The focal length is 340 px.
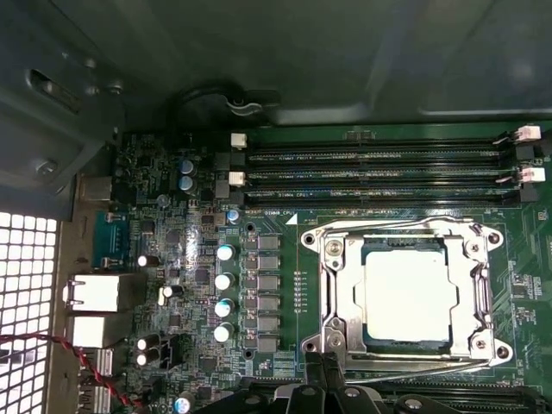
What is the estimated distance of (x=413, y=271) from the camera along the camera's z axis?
168 millimetres

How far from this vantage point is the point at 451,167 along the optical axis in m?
0.179

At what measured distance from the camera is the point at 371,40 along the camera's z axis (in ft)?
0.397

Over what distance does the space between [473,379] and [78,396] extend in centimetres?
19.5

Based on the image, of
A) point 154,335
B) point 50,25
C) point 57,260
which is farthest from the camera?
point 154,335

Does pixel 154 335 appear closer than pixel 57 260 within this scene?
No

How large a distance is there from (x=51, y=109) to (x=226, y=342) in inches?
5.21

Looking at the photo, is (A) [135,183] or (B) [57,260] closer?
(B) [57,260]

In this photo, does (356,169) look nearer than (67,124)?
No

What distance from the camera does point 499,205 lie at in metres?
0.175

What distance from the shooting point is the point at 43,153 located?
12.5 cm

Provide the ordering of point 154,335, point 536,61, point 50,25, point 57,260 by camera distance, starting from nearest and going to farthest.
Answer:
point 50,25 < point 536,61 < point 57,260 < point 154,335

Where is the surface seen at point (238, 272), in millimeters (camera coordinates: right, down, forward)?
(-20, 33, 183)

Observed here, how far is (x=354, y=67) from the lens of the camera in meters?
0.140

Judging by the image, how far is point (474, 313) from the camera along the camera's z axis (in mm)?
165

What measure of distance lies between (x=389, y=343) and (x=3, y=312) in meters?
0.167

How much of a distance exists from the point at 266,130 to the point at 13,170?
0.117 meters

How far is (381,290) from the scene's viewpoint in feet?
0.553

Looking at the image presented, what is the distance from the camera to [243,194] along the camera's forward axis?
17.0 centimetres

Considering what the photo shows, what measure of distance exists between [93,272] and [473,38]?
0.621 ft

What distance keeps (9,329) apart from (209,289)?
0.281 feet

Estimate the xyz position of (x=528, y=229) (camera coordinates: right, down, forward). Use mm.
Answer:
(129, 10, 173)

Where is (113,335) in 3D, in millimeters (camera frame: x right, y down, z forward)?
(-81, 62, 169)
